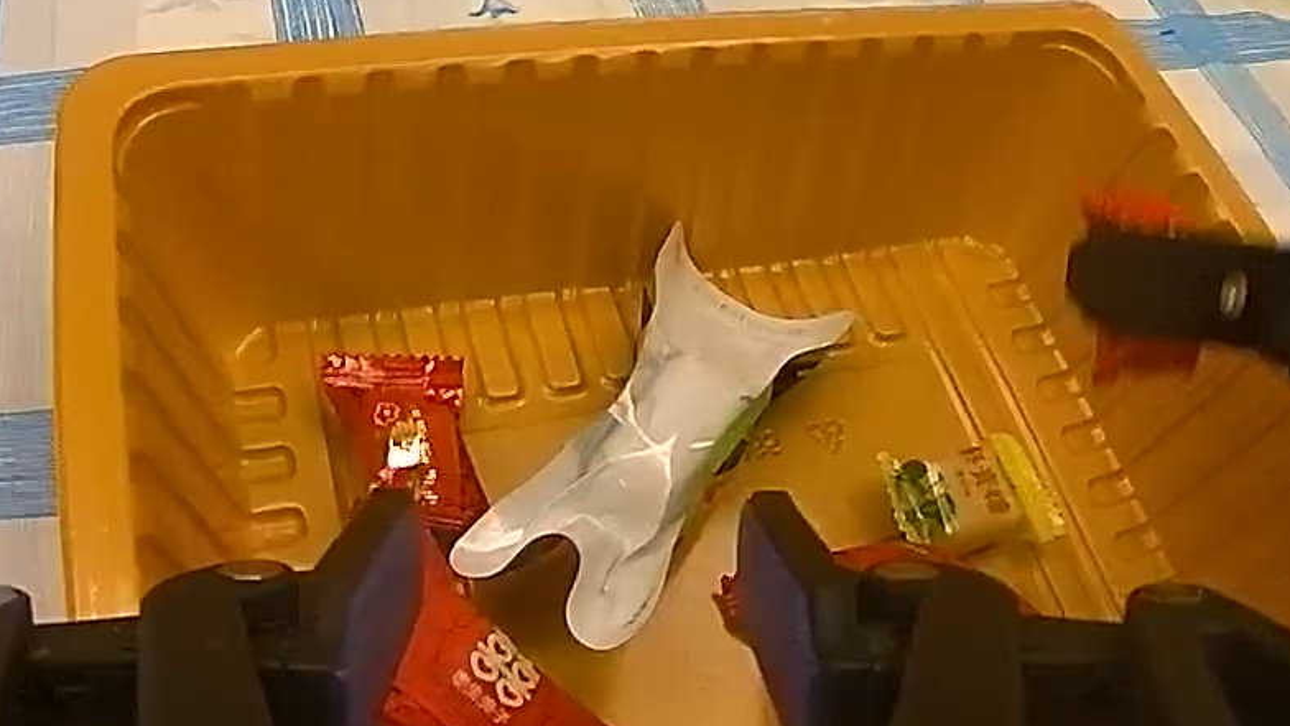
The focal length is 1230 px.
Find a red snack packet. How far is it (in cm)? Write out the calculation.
Pixel: (402, 405)
Edges: (352, 455), (463, 434)
Apparent span = √((463 − 352)² + (455 − 434)²) = 113 px
Real span ≈ 2.4 cm
Distance from the camera = focal length × real span / apparent span = 1230 × 2.4 / 113 = 26.1 cm
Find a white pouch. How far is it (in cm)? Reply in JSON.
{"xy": [631, 471], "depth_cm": 24.8}
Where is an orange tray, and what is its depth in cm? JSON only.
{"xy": [474, 196], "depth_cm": 28.6}
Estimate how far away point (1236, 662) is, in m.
0.082
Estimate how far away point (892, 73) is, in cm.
30.3
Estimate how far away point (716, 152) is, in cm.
30.1
